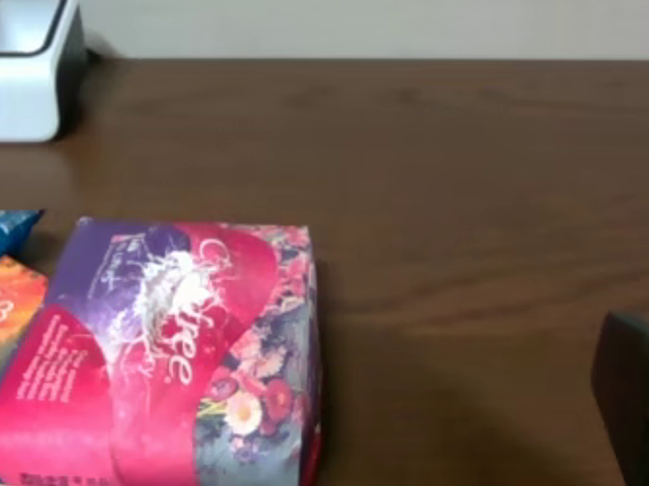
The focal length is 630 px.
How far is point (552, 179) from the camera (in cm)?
42.9
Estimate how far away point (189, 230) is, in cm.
29.8
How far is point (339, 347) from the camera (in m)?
0.309
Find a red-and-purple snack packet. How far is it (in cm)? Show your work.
Location: (152, 407)
Edges: (13, 361), (318, 363)
Size in pixels = √((318 − 13)² + (363 − 361)²) = 305 px
True size ≈ 11.5 cm
Distance from the camera = focal length × true size ÷ size in pixels = 630 × 11.5 ÷ 305 = 23.8 cm
